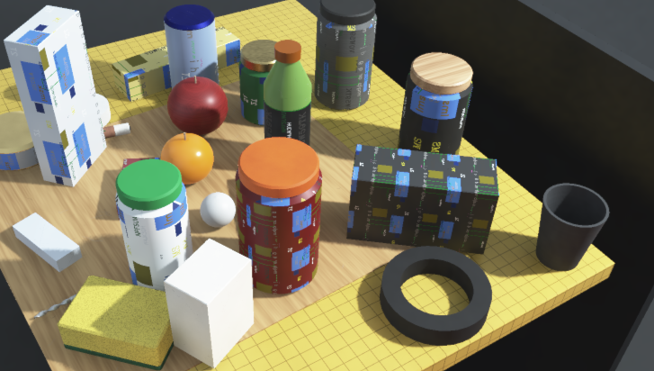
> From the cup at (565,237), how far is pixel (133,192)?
44.1cm
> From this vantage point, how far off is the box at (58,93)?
78.7cm
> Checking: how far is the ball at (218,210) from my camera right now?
79.4cm
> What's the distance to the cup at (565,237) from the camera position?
75.1cm
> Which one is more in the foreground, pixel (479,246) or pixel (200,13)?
pixel (479,246)
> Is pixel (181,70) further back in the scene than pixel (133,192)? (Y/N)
Y
